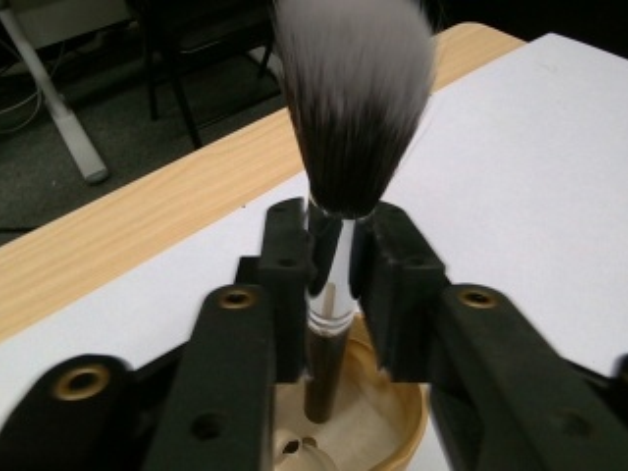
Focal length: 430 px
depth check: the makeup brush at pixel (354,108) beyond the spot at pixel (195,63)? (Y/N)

N.

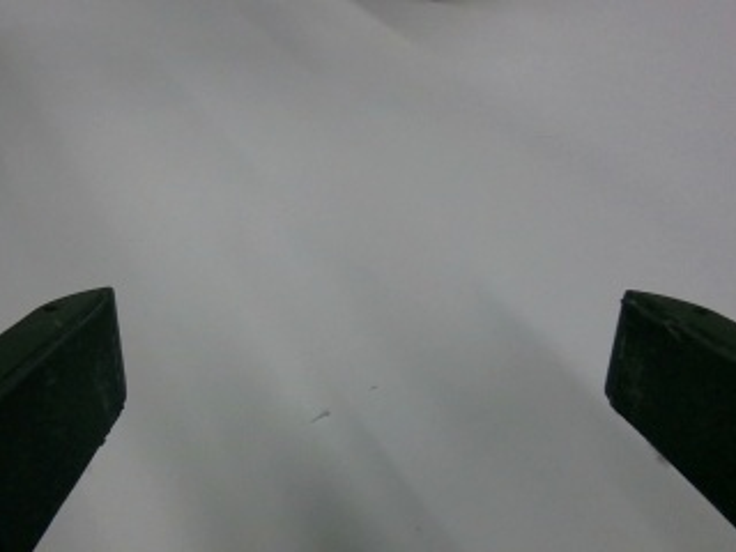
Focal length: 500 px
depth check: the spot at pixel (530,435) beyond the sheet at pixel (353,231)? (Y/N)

N.

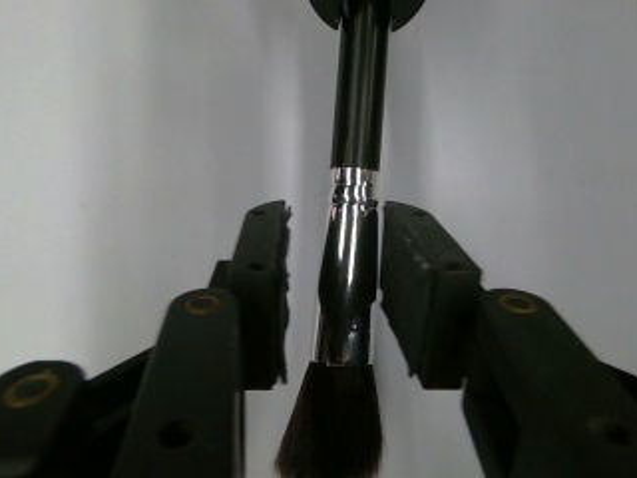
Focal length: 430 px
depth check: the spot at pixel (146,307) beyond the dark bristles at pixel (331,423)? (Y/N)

Y.

